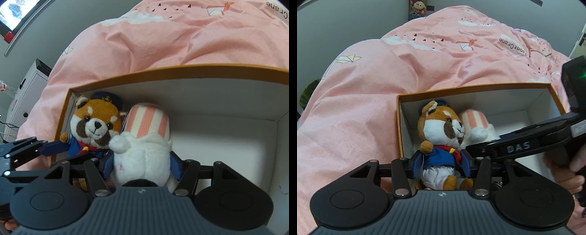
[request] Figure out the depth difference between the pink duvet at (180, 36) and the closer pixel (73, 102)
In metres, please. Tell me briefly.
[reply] The difference in camera distance, the pink duvet at (180, 36) minus pixel (73, 102), is 0.030 metres.
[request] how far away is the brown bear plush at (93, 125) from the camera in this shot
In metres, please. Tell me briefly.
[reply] The brown bear plush at (93, 125) sits 0.150 metres from the camera.
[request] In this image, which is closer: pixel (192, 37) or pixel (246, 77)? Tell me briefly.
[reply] Of pixel (192, 37) and pixel (246, 77), nearest the camera position is pixel (246, 77).
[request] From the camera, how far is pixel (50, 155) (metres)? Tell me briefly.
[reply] Pixel (50, 155) sits 0.148 metres from the camera.
